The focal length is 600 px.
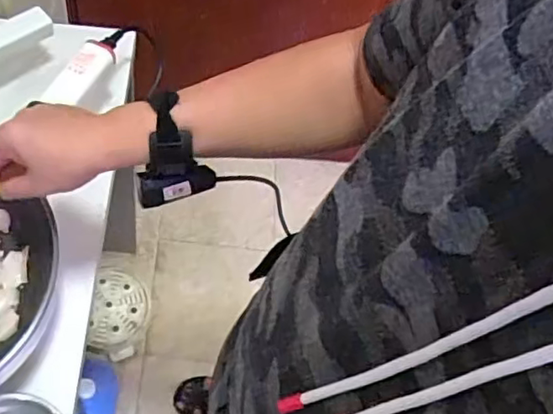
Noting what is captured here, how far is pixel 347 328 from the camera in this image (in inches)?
12.52

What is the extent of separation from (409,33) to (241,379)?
24.6cm

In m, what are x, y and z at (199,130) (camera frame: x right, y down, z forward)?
(-0.064, -0.062, 0.477)

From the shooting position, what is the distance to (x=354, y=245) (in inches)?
12.71

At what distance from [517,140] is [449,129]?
4.0 cm

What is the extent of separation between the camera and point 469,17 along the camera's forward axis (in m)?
0.302

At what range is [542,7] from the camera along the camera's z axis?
0.859 feet

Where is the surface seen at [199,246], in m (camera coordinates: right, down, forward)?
(-0.187, 0.093, 1.404)

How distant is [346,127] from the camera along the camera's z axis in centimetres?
49.4

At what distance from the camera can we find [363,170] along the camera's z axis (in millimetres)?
332

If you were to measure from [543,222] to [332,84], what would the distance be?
25.4 cm

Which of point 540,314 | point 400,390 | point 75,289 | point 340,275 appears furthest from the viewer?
point 75,289

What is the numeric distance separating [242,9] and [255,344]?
75.7 cm

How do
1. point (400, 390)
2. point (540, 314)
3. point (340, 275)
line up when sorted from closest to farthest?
point (540, 314), point (400, 390), point (340, 275)

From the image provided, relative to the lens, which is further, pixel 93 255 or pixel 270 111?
pixel 93 255

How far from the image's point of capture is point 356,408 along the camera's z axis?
309mm

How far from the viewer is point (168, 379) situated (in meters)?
1.294

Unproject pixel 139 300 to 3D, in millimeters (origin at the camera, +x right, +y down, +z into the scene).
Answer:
(-307, 208, 1309)

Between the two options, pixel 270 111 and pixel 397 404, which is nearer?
pixel 397 404

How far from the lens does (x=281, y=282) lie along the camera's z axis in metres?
0.386

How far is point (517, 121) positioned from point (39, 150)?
0.356 m

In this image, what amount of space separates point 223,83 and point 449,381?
29.1 cm
